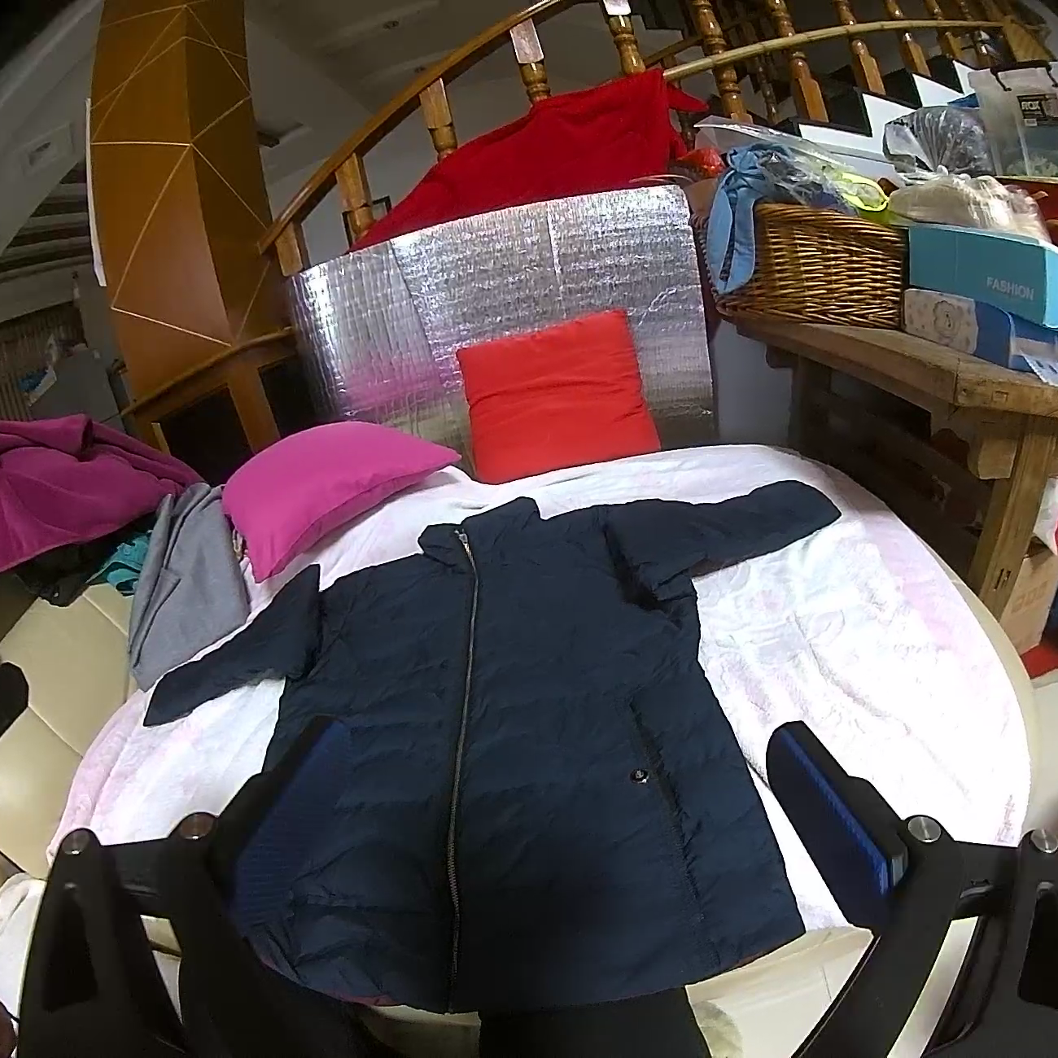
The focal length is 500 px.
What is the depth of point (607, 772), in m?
0.369
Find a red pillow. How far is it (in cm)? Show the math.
Position in the image: (553, 398)
Endpoints: (470, 414), (640, 379)
Apparent span = √((640 - 470)² + (414 - 379)²) = 174 px
True span ≈ 38.6 cm
Distance from the camera = focal length × true span / apparent span = 500 × 38.6 / 174 = 110.9 cm
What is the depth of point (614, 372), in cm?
103.5
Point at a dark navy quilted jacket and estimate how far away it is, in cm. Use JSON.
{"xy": [531, 817], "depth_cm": 34.8}
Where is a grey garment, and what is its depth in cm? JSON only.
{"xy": [191, 596], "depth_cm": 71.5}
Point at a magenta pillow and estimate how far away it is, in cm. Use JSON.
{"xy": [323, 475], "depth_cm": 75.2}
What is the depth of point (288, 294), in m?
0.982
